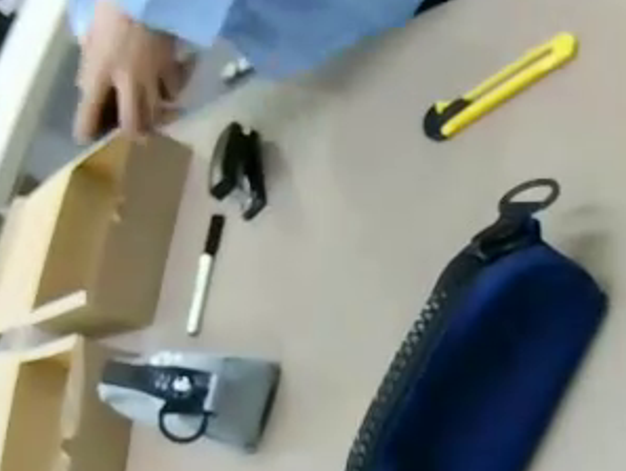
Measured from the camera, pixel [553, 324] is 43.1 cm away.
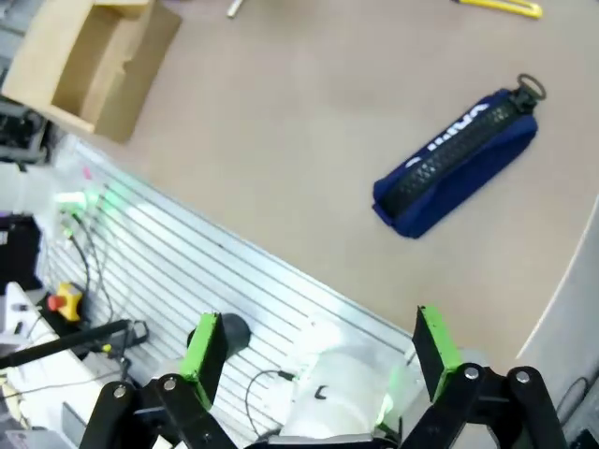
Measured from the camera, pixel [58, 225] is 74.7 cm away.
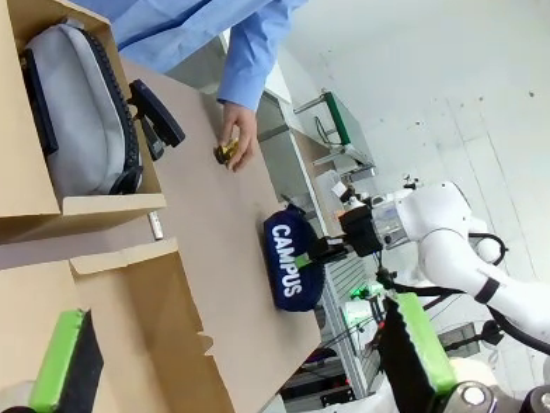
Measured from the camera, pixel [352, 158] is 249.4 cm away.
